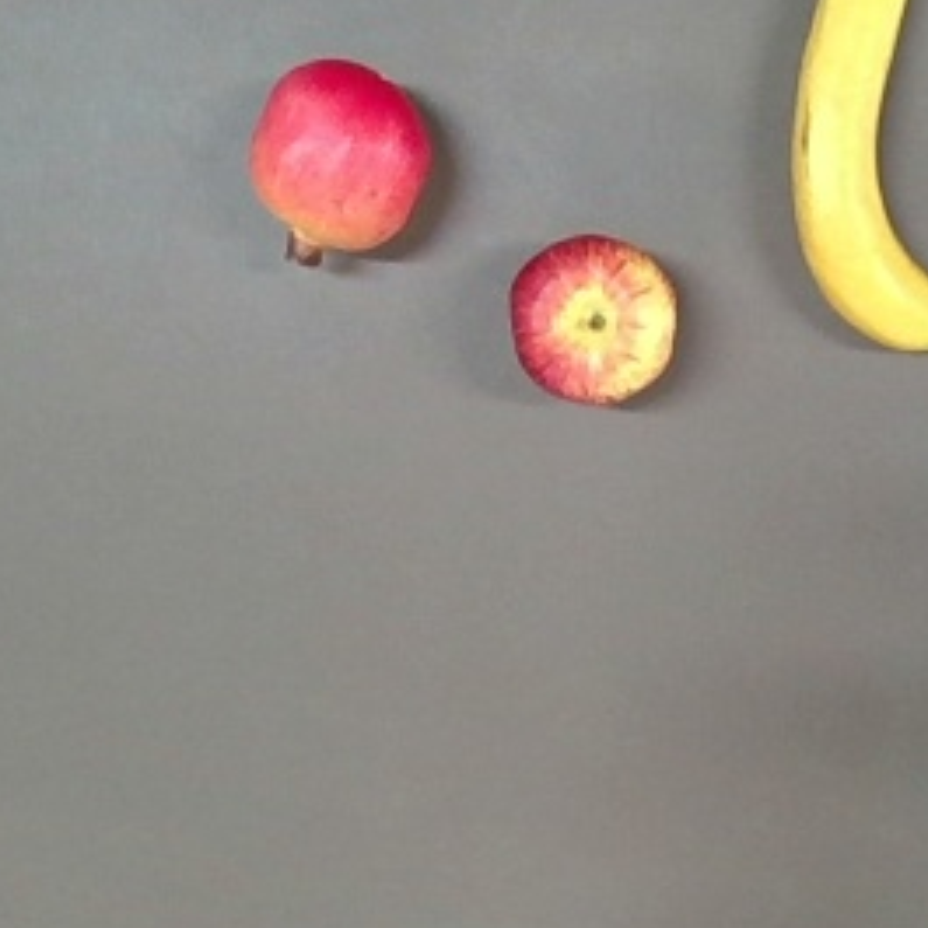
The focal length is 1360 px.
1. If the banana at pixel (x=873, y=285) were slid straight up to the top edge of the photo, would it still be in the right half?
(A) no
(B) yes
B
2. Sweeping across the picture rightward, which of the apple at pixel (x=593, y=295) or the banana at pixel (x=873, y=285) gets touched first?
(A) the banana
(B) the apple
B
